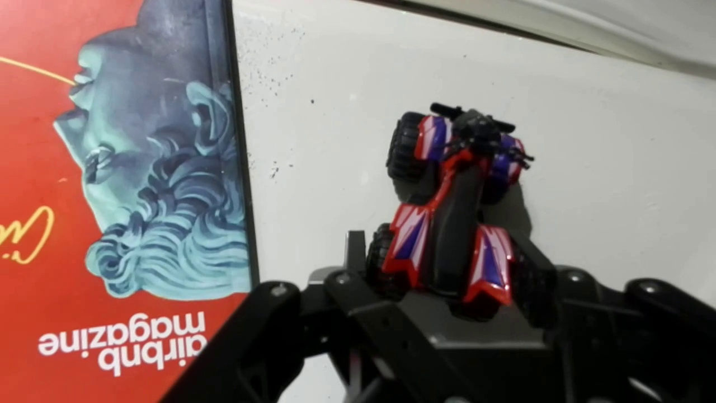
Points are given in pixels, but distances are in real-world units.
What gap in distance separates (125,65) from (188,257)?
93 millimetres

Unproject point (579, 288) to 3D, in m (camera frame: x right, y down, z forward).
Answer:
(0.063, 0.024, 0.118)

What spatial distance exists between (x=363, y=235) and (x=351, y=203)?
3.9 centimetres

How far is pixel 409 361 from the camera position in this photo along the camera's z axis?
82 mm

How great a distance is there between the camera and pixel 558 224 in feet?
0.65

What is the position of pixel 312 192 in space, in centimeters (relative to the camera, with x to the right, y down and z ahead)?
(-2.2, -0.5, 19.2)

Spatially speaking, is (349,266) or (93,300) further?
(93,300)

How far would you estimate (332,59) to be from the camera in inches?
7.99

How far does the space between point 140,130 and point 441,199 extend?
5.30 inches

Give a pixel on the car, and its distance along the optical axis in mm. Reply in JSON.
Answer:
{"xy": [456, 224], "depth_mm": 145}

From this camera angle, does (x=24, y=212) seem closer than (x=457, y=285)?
No

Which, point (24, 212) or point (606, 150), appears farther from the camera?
point (606, 150)

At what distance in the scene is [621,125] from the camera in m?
0.21

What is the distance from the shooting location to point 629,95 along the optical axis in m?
0.21

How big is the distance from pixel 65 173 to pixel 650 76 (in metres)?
0.29

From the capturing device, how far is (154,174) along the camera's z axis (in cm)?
17.9

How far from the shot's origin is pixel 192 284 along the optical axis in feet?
0.56

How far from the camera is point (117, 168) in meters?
0.18
